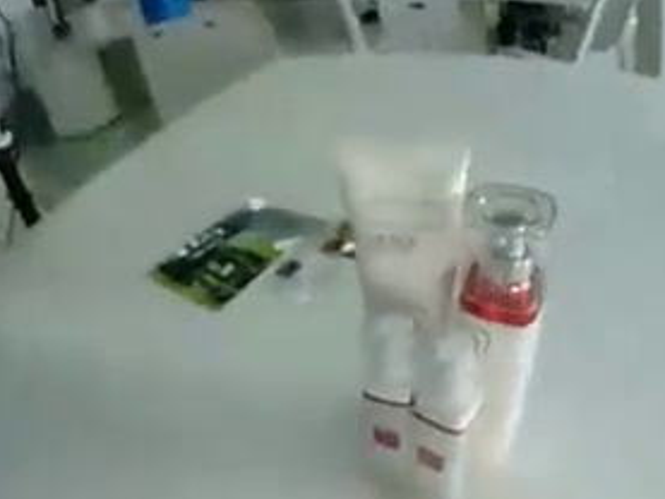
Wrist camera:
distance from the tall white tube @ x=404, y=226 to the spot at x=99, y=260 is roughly 0.434 m
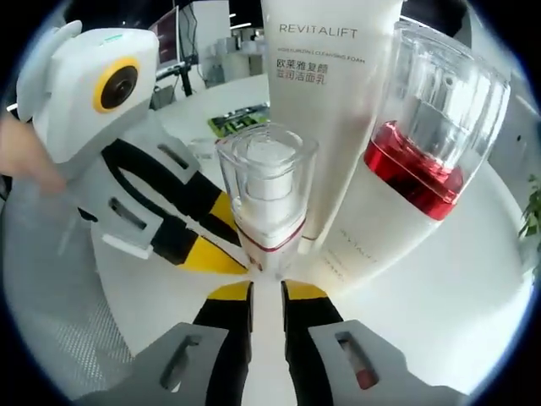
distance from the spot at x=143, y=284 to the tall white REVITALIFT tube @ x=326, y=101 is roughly 0.205 m
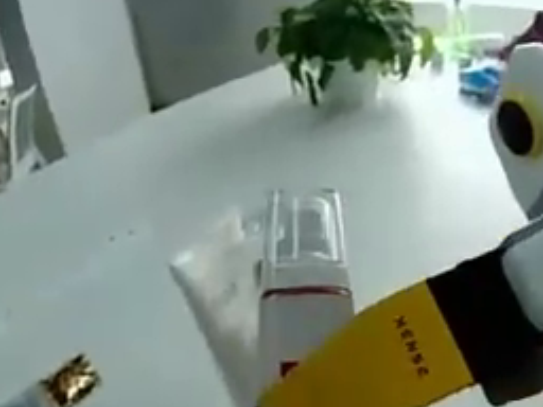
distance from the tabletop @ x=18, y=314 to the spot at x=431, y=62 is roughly 1.312 m
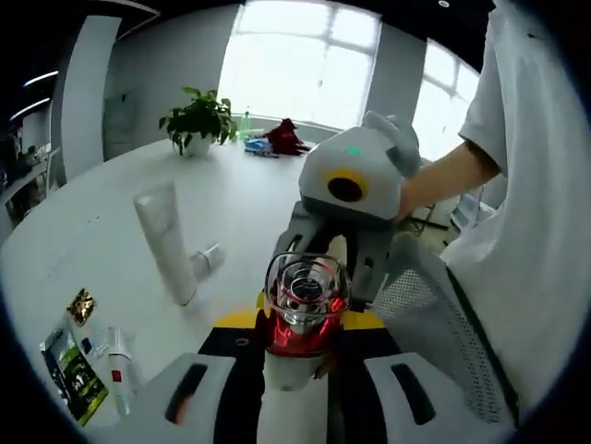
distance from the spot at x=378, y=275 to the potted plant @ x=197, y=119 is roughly 0.907 m
